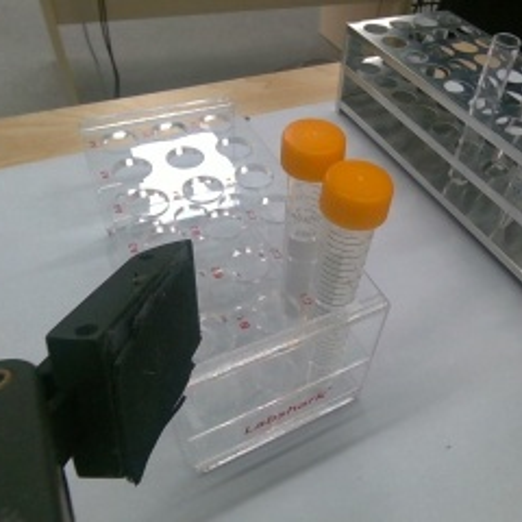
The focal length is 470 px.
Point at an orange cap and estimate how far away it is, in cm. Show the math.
Pixel: (355, 194)
Endpoints: (320, 195), (390, 195)
Apparent span = 390 − 320 = 70 px
Actual span ≈ 2.0 cm
Distance from the camera = focal length × actual span / apparent span = 470 × 2.0 / 70 = 13.4 cm
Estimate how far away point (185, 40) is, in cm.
208.0
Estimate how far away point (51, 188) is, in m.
0.299
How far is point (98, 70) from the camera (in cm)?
173.8
